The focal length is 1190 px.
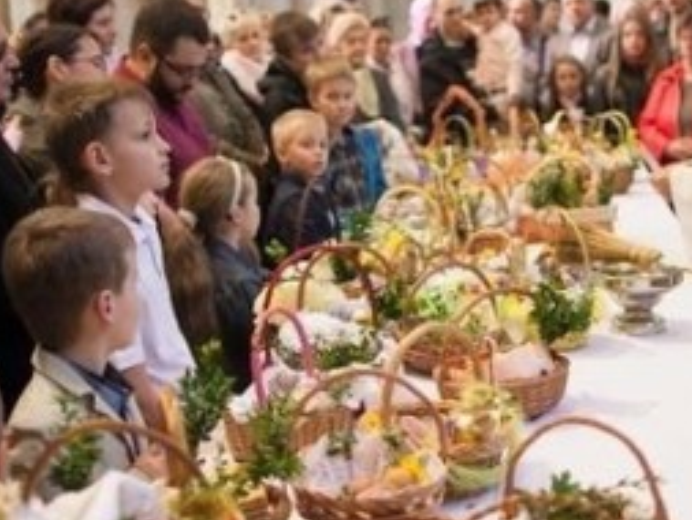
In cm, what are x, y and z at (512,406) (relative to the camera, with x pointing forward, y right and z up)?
(251, 36, -31)

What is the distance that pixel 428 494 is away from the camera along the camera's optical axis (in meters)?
2.15

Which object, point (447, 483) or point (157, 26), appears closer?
point (447, 483)

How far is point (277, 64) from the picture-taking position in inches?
230

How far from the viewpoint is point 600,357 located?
331 cm

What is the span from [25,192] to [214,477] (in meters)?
1.17

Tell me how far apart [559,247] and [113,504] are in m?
2.55

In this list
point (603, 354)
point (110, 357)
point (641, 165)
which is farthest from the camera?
point (641, 165)

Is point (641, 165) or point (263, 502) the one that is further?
point (641, 165)

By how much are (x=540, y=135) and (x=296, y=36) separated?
1307 mm

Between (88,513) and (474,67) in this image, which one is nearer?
(88,513)

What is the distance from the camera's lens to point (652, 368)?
3187mm

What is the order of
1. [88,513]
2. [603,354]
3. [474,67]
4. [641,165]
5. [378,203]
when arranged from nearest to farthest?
[88,513] < [603,354] < [378,203] < [641,165] < [474,67]

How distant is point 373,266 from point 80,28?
122 cm

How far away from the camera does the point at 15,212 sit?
9.80 ft

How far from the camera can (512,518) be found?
2008mm

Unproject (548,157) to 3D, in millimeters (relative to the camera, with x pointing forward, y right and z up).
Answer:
(4962, 847, 427)

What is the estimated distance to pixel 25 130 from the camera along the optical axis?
4.18 metres

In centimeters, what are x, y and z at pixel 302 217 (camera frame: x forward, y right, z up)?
(443, -16, 15)

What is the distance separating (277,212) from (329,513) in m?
2.42

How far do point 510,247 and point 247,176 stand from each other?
87 centimetres

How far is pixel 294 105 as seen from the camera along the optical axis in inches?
227

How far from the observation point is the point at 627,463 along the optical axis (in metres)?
2.51
